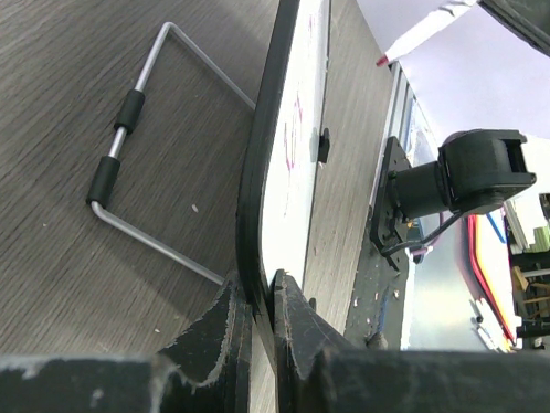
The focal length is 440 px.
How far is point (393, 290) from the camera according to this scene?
0.487 meters

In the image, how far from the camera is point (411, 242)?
0.524 m

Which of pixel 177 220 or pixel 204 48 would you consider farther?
pixel 204 48

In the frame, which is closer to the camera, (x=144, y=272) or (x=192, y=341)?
(x=192, y=341)

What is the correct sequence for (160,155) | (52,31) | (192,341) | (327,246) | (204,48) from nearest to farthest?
(192,341) → (52,31) → (160,155) → (204,48) → (327,246)

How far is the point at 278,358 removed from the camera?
0.251 feet

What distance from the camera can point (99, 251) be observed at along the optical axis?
0.211 meters

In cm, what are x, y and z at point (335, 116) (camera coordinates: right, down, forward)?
(6.6, -9.8, 48.1)

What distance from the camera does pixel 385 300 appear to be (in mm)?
464

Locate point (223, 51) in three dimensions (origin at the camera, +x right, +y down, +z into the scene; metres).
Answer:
(-0.040, -0.120, 0.340)

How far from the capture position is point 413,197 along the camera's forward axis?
517 millimetres

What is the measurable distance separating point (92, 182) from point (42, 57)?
6.5 cm

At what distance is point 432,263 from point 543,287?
2.961 meters

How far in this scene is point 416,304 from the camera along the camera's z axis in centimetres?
53.7

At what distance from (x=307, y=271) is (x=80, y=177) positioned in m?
0.201

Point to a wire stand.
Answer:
(104,181)

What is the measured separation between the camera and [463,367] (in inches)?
1.27

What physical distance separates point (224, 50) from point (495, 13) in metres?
0.189
